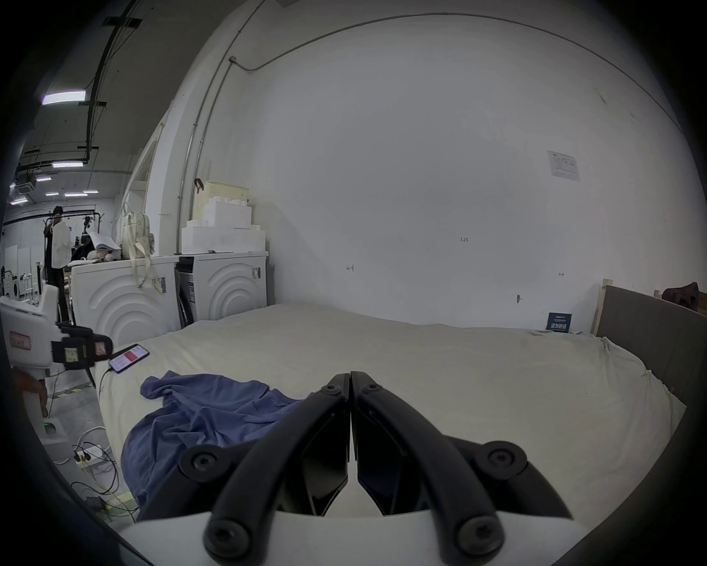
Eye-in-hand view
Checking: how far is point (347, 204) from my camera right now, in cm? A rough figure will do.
Roughly 122 centimeters.
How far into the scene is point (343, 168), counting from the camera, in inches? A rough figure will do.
Close to 47 inches.
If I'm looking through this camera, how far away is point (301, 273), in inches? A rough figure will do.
56 inches, roughly.
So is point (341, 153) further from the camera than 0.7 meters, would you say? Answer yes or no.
Yes.
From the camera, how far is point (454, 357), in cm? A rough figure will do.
Estimated at 67 centimeters.
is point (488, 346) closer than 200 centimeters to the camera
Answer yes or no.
Yes.
